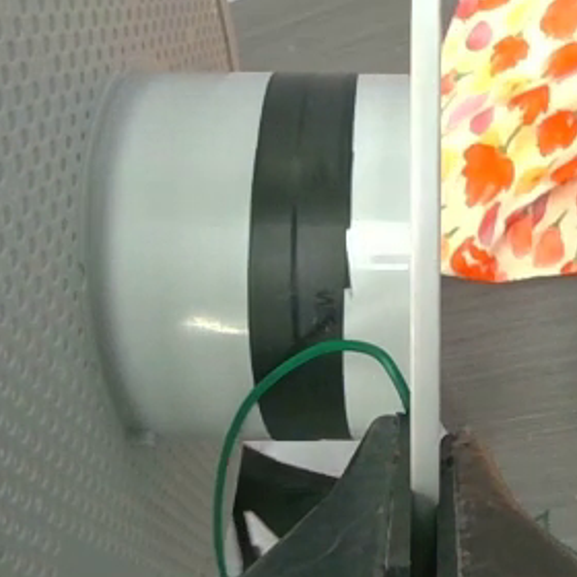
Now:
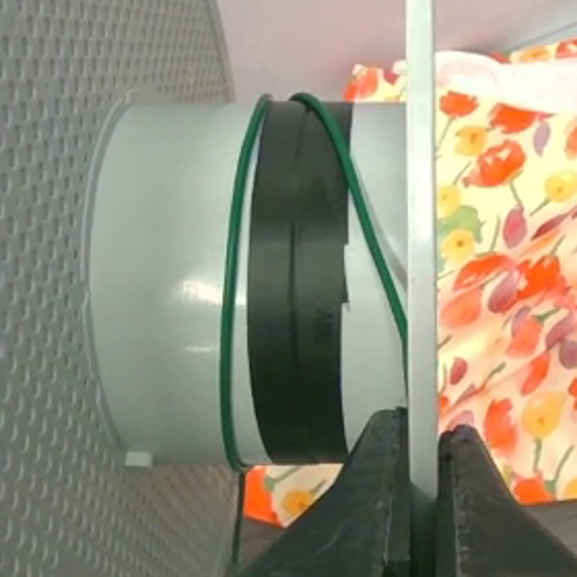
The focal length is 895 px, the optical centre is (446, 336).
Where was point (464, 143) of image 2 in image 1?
out of view
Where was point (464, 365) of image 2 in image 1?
out of view
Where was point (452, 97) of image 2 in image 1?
out of view
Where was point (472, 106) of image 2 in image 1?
out of view
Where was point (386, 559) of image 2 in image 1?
on the gripper
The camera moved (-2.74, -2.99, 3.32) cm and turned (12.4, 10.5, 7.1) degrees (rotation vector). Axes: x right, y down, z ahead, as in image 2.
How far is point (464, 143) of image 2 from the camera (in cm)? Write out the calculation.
Match in image 1: out of view, so can't triangulate
Depth ~ 67.2 cm
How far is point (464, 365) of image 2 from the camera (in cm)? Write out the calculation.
Match in image 1: out of view, so can't triangulate
Depth ~ 59.4 cm
